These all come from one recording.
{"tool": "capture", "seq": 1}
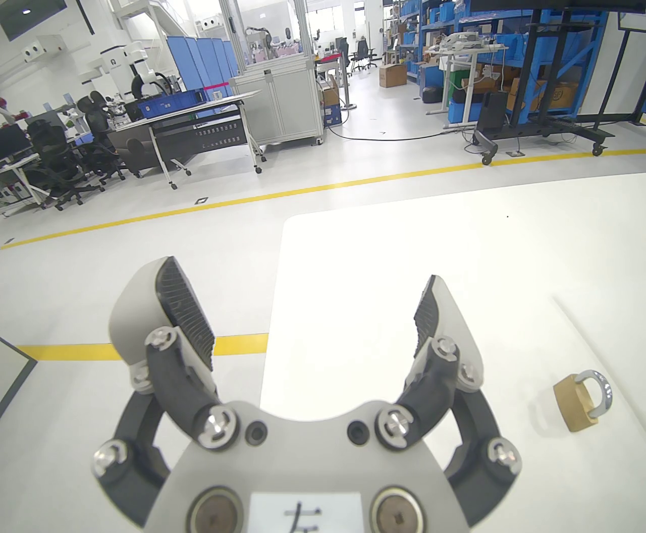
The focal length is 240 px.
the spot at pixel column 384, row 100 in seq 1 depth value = 14 feet
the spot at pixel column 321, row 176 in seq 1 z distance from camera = 8 feet
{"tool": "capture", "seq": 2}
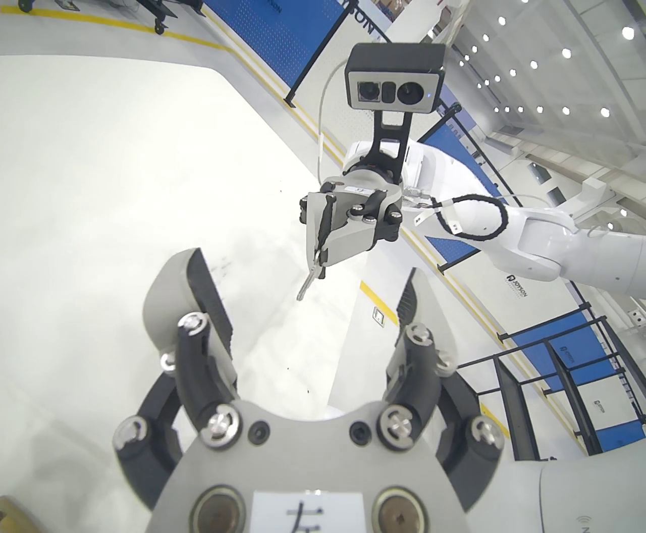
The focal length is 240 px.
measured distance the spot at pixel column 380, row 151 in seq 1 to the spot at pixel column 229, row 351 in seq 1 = 8 feet
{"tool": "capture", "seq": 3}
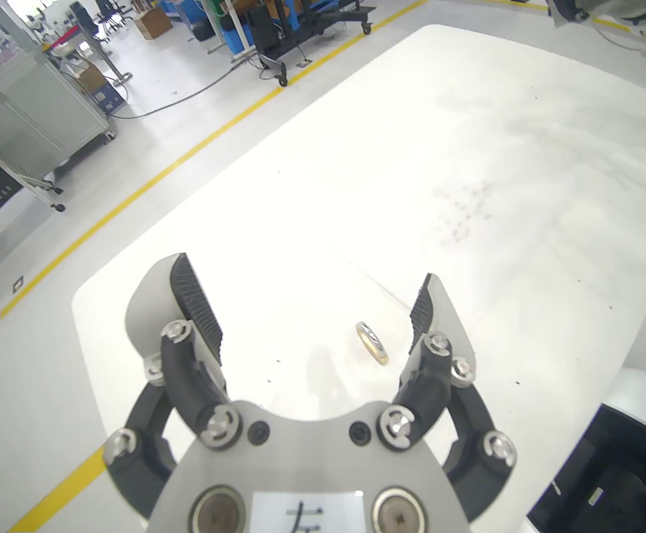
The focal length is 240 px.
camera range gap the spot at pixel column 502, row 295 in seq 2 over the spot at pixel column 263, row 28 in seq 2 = 3 feet
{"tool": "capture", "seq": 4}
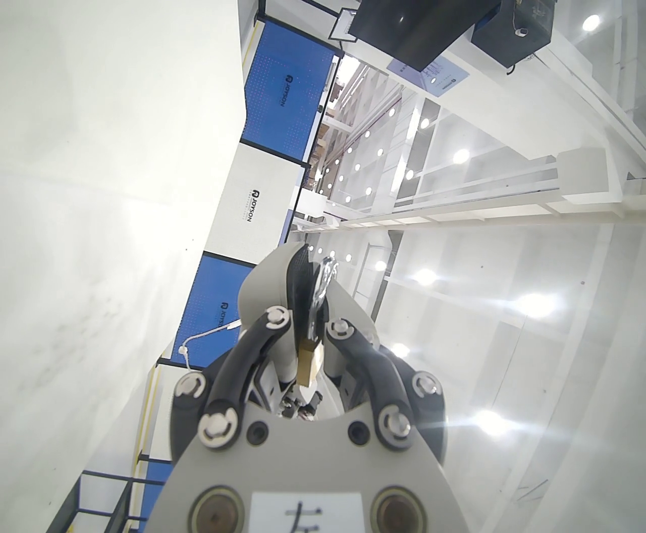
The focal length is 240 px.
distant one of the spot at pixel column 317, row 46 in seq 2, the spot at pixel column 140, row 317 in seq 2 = the spot at pixel column 317, row 46 in seq 2
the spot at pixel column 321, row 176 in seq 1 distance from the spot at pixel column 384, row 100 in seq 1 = 11 feet
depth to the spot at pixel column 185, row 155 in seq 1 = 9 feet
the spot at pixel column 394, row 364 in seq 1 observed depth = 1 foot
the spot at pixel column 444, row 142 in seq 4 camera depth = 19 feet
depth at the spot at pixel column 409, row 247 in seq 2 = 11 feet
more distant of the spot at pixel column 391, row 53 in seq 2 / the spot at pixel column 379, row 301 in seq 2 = the spot at pixel column 379, row 301 in seq 2
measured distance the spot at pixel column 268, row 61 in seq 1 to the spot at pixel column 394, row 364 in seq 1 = 11 feet
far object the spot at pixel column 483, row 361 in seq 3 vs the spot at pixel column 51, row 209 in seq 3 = the spot at pixel column 51, row 209 in seq 3
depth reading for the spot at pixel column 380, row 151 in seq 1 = 9 feet
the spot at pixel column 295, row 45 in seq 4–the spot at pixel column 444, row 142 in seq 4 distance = 15 feet
